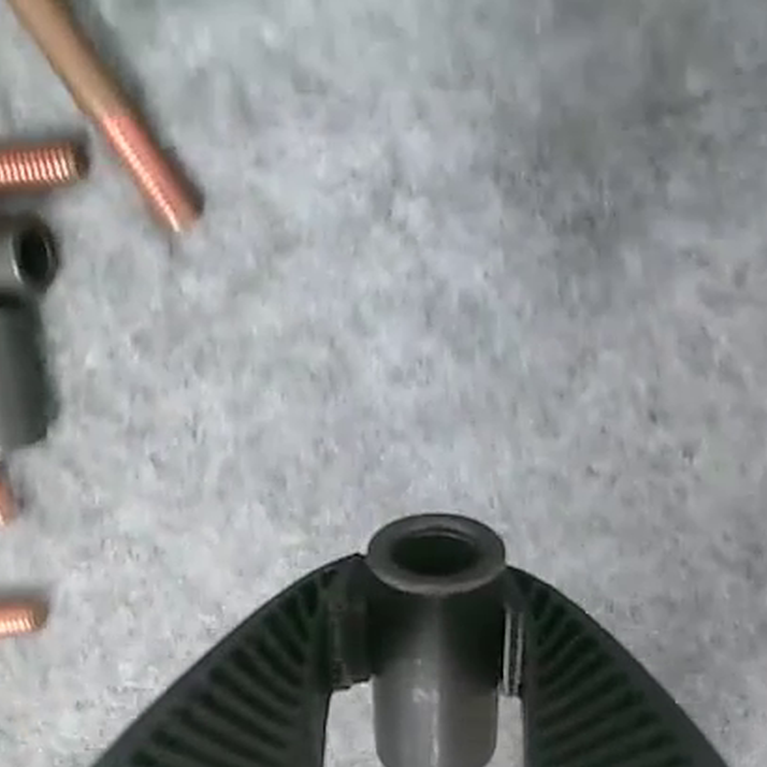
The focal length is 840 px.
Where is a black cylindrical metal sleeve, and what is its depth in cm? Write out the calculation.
Location: (455, 599)
Endpoints: (369, 650), (502, 650)
Size in the image = 502 − 369 = 133 px
True size ≈ 1.9 cm
Distance = focal length × true size ÷ size in the image = 840 × 1.9 ÷ 133 = 12.0 cm
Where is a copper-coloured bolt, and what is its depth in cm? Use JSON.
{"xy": [73, 57], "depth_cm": 17.4}
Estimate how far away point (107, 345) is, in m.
0.204
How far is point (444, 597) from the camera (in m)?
0.113
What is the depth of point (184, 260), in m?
0.196
